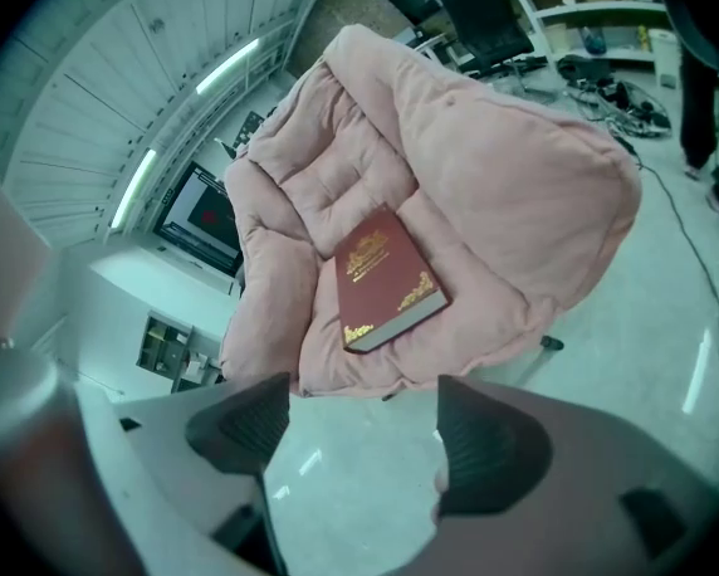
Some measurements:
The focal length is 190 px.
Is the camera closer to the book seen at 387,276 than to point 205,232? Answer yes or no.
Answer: Yes.
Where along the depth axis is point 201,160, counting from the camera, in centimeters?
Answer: 269.1 centimeters.
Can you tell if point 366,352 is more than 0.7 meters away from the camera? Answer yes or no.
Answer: No.
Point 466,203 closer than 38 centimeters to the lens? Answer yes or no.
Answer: Yes.
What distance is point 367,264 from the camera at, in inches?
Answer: 12.5 inches.
